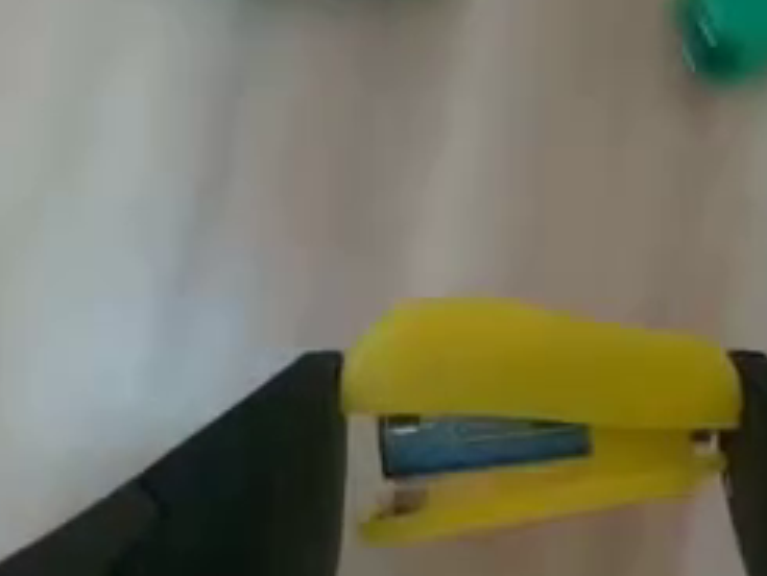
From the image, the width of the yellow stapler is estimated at 22 mm.
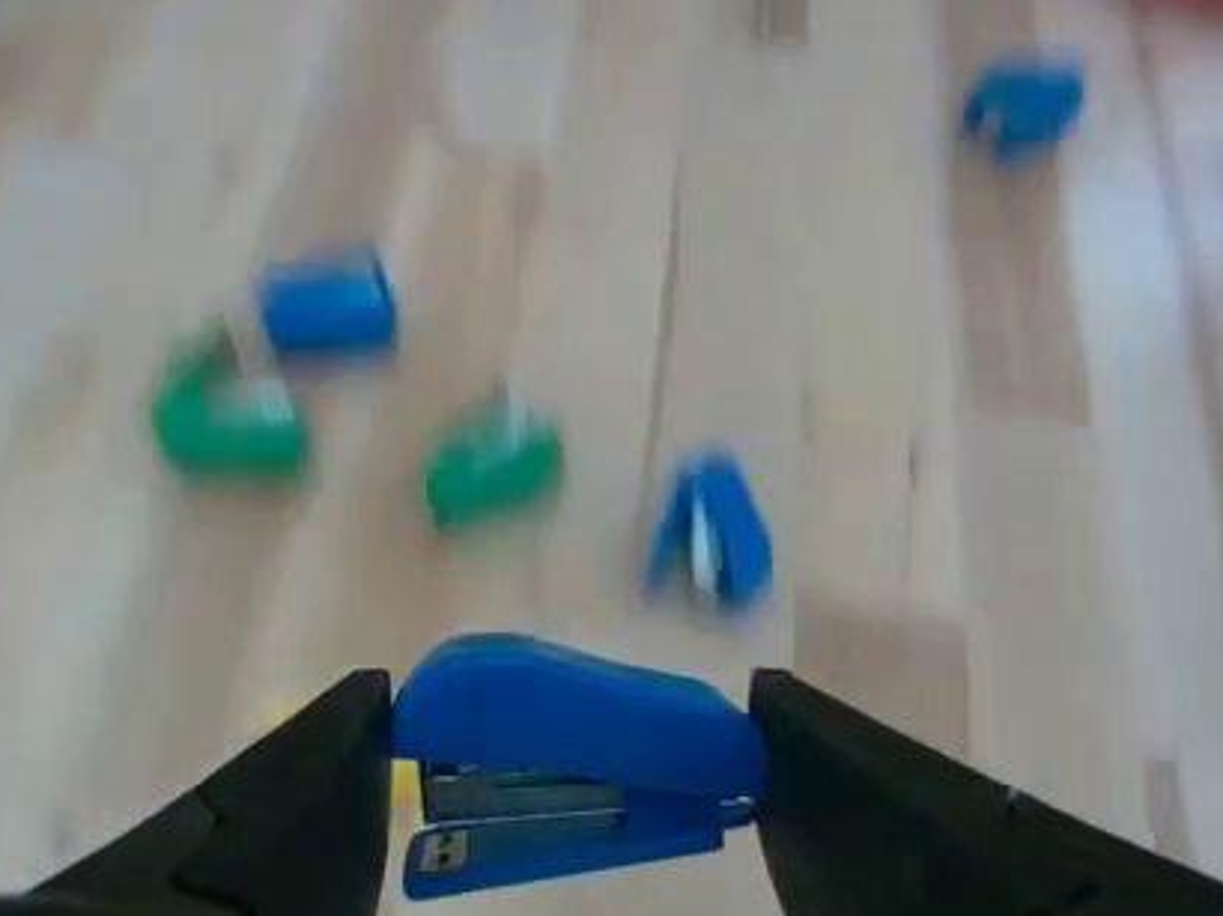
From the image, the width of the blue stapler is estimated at 23 mm.
